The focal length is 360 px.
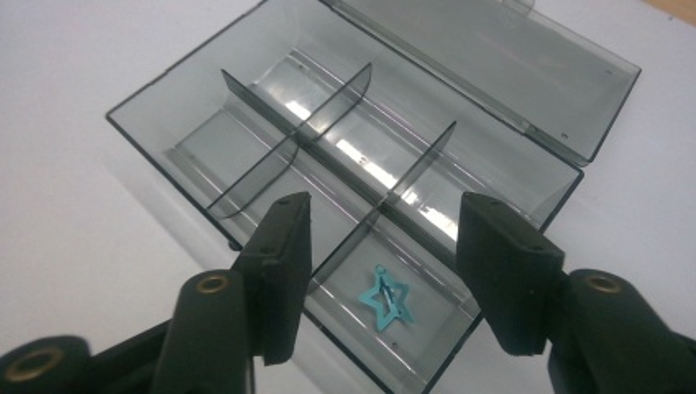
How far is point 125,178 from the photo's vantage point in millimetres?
200

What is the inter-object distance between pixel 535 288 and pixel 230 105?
0.192 m

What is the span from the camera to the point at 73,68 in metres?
0.230

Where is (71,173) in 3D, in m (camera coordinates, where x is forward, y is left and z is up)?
(0.202, 0.157, 0.014)

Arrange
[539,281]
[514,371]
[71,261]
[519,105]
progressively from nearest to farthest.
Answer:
1. [539,281]
2. [514,371]
3. [71,261]
4. [519,105]

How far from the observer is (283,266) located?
70 millimetres

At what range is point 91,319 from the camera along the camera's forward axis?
17.1cm

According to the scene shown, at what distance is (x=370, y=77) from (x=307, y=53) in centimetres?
4.8

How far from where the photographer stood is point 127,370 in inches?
2.29

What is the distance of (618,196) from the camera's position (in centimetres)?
19.3

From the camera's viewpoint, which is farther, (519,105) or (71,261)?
(519,105)

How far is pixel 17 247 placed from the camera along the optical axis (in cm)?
18.5

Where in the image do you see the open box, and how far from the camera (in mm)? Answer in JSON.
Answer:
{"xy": [245, 123], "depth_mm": 210}

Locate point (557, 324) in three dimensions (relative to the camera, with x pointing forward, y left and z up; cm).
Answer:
(7.0, -4.2, -2.5)

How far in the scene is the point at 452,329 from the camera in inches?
6.60

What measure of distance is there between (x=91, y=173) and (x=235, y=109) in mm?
89

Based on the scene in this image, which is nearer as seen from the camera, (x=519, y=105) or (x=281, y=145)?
(x=281, y=145)

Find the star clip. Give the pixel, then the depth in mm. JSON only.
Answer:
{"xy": [388, 301], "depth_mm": 171}

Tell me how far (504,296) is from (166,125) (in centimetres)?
18.2
